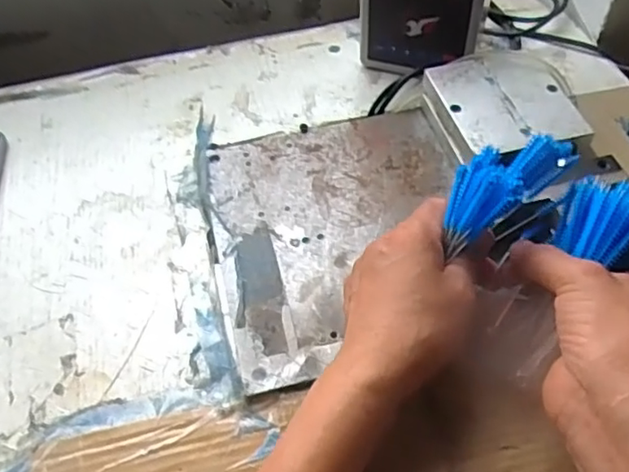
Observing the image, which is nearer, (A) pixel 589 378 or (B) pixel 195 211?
(A) pixel 589 378

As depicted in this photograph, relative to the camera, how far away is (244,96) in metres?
0.57

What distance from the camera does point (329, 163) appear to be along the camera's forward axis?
498mm

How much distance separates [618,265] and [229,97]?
381mm

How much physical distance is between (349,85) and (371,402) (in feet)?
1.18

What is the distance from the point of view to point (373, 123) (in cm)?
53.0

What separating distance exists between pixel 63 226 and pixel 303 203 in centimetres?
19.8

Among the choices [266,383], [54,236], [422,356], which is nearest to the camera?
[422,356]

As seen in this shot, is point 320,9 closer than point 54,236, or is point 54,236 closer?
point 54,236

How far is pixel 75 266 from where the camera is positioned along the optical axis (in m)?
0.46

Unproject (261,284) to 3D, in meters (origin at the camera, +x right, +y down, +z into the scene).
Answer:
(-0.038, 0.035, 0.425)

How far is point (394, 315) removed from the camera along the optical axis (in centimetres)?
32.0

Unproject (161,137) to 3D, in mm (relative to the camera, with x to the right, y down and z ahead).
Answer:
(-141, -91, 547)

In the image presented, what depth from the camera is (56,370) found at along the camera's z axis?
0.41 meters

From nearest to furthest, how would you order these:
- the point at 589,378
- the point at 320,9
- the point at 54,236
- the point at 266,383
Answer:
the point at 589,378 → the point at 266,383 → the point at 54,236 → the point at 320,9

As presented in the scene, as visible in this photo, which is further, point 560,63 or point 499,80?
point 560,63

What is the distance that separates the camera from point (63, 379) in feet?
1.31

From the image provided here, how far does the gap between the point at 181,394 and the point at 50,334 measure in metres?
0.11

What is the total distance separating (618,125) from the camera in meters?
0.52

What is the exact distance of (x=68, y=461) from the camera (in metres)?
0.36

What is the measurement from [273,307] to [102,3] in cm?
45.6

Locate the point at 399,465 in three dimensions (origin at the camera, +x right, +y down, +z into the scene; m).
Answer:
(0.050, 0.135, 0.351)

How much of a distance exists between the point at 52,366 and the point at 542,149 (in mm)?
350
